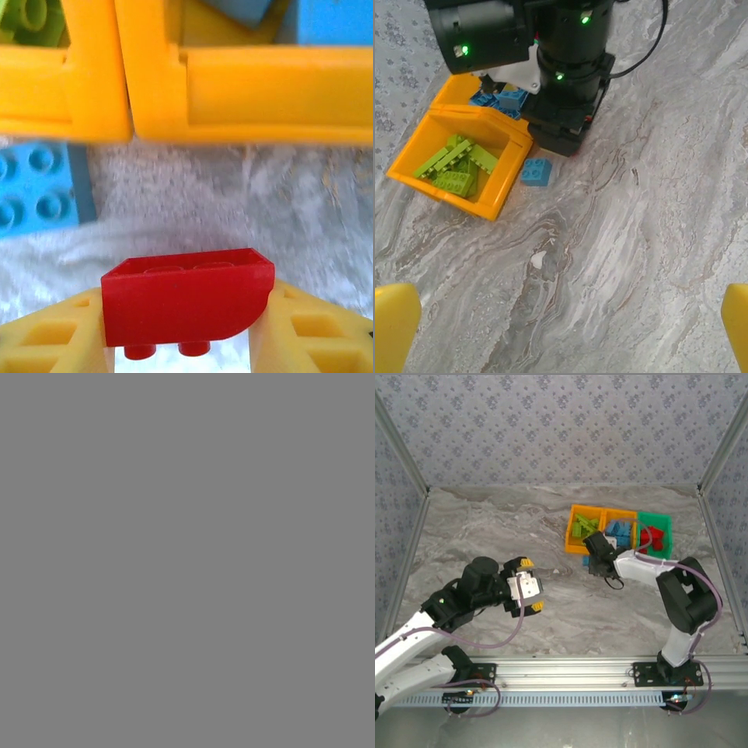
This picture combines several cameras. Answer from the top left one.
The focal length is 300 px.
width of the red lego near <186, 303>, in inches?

1.7

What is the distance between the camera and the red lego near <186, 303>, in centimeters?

8.0

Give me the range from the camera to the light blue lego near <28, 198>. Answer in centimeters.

10.2

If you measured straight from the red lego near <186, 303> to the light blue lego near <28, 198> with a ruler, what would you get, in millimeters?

63

